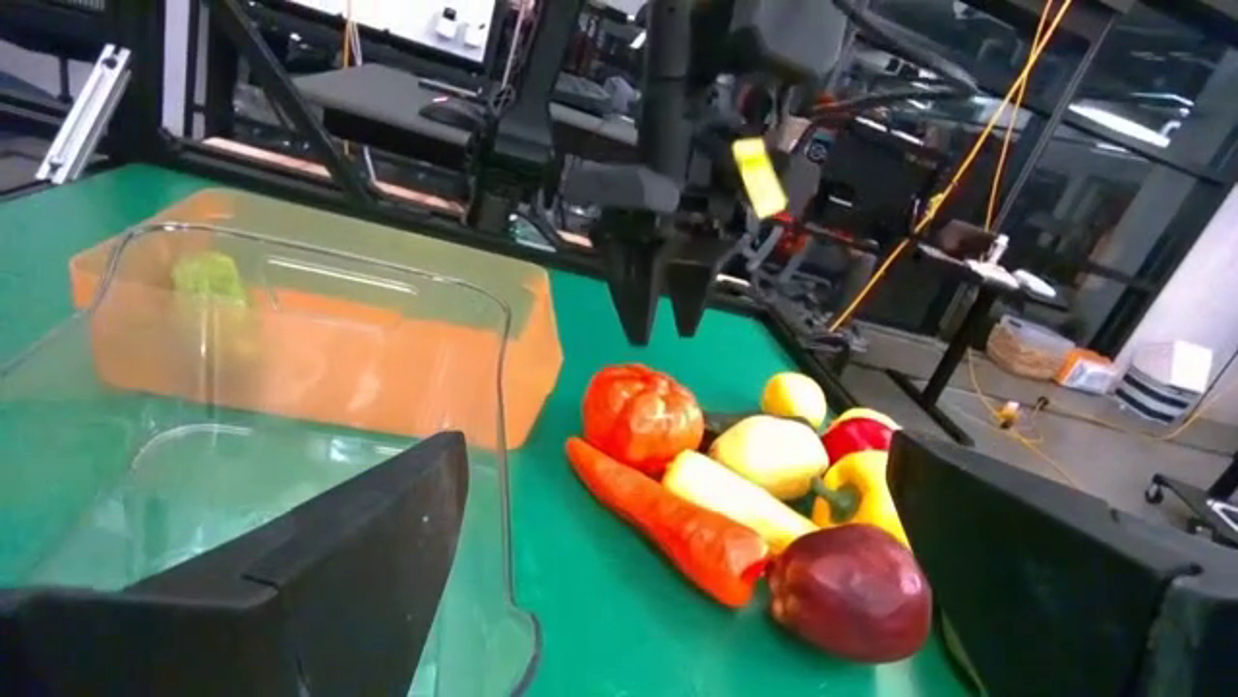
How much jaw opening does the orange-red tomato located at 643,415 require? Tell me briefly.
Something like 0.080 metres.

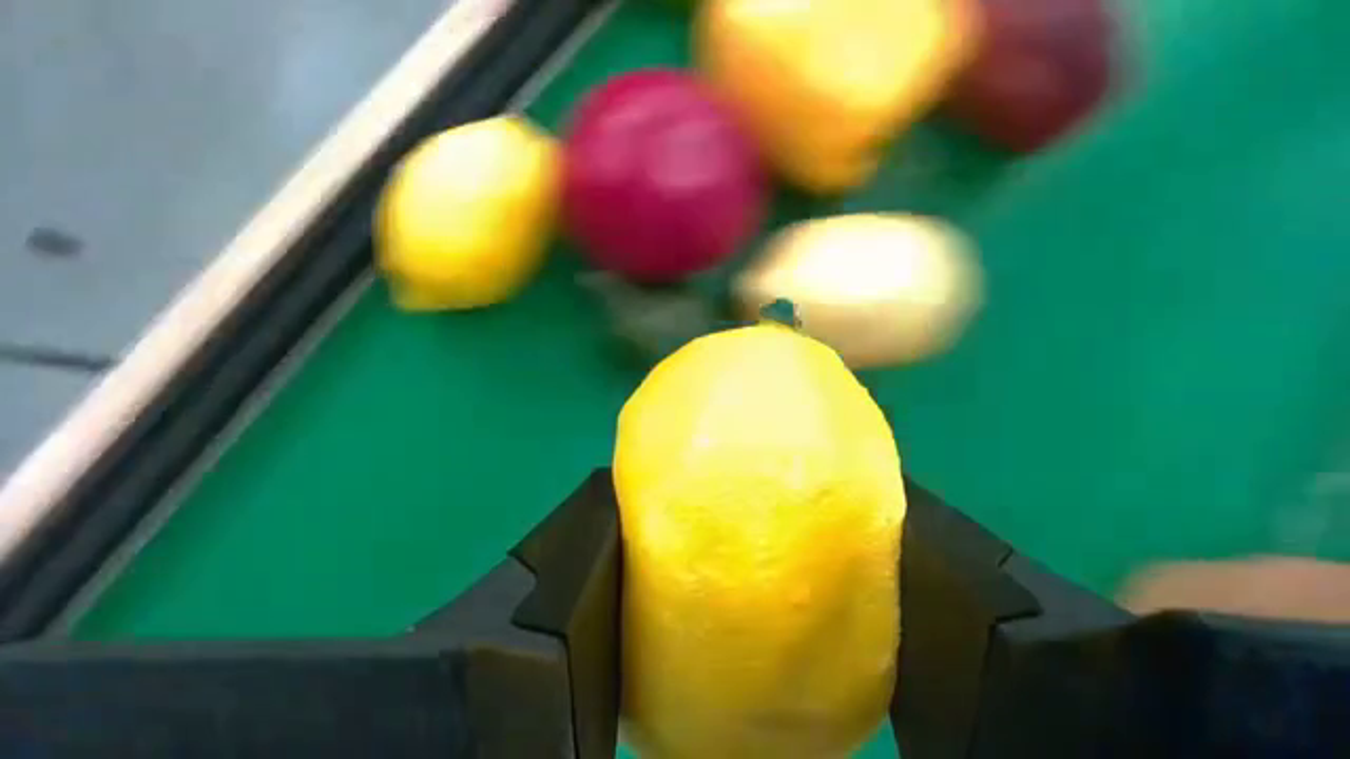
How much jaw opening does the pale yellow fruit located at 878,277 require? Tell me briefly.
Something like 0.049 metres.

